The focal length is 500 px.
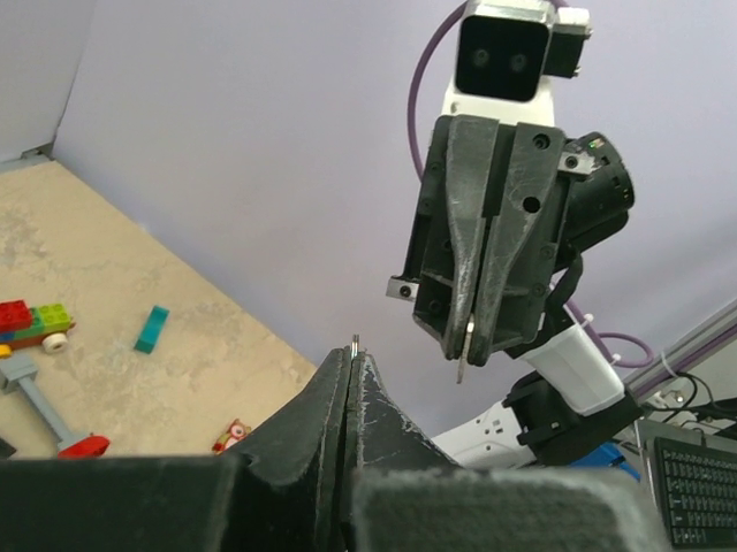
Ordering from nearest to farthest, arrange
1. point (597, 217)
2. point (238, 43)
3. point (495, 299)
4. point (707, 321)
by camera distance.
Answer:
point (495, 299) < point (597, 217) < point (707, 321) < point (238, 43)

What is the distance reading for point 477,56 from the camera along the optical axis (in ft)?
0.795

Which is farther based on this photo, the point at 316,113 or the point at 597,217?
the point at 316,113

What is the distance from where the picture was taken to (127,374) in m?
0.698

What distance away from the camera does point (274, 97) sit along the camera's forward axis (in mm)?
785

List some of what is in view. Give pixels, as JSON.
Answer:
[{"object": "thin silver key", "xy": [461, 368]}]

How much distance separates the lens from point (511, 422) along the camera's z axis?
1.844 feet

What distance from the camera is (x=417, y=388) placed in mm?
919

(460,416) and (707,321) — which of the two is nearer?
(707,321)

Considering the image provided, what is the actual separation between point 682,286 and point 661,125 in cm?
23.6

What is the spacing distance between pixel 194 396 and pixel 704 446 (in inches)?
29.60

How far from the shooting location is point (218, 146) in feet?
2.769

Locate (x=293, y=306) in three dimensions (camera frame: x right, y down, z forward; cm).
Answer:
(-14.0, 5.7, 92.5)

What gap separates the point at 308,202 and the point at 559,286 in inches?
21.76

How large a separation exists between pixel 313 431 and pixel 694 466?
2.535 ft

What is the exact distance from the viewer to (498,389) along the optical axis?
869 mm

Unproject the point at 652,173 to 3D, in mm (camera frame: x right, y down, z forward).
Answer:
(389, -141, 665)

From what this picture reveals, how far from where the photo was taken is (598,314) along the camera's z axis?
764mm
